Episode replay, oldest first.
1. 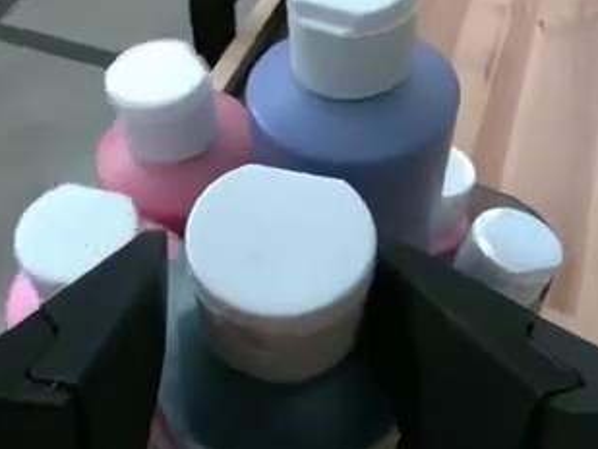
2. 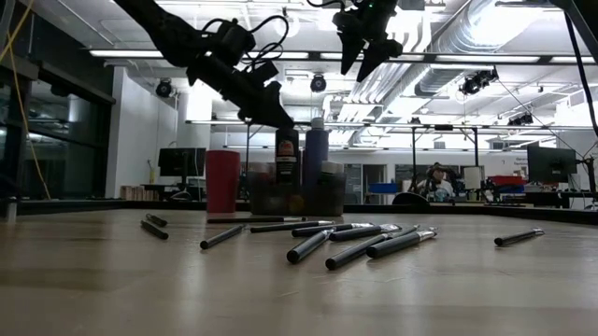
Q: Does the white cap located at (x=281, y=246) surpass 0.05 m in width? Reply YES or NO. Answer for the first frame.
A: NO.
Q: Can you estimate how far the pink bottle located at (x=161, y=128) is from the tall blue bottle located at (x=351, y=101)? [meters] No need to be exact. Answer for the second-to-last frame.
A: 0.05 m.
